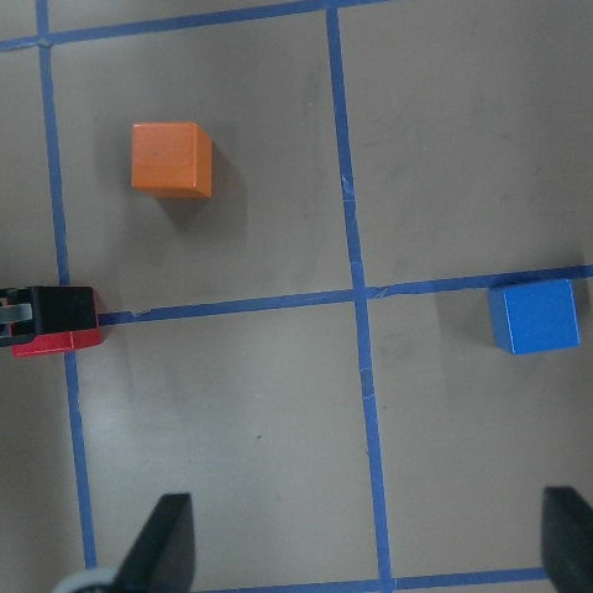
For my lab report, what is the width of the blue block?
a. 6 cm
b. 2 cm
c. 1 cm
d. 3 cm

a

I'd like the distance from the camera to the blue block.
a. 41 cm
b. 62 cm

a

